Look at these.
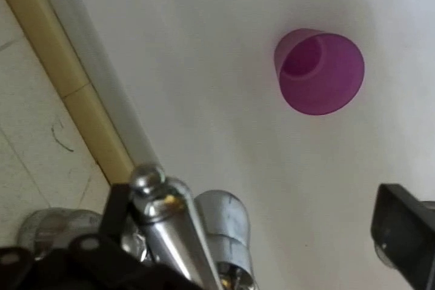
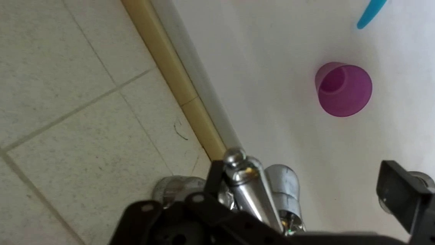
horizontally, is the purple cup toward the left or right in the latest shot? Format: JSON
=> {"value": "right"}
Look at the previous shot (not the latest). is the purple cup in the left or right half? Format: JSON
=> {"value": "right"}
